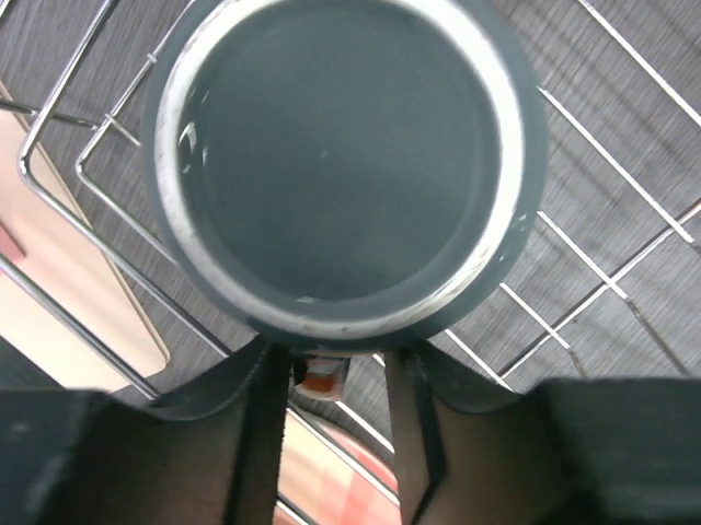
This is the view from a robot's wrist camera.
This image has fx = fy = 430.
Straight-line distance, the surface at 314,416 to the surface at 609,106?
=> 19.8cm.
Report the depth value at the surface at 33,209.
=> 21.0cm.
Estimate the camera's range to the surface at 93,57.
=> 19.2cm.
what depth is the surface at 225,294 at
=> 9.0cm.
From where this photo was taken, how far away is the surface at 418,504?
=> 8.2cm.
Guess how far the surface at 609,106 is from the lens.
=> 17.7cm.
Distance of the surface at 484,59 from the lens?
=> 7.7cm.
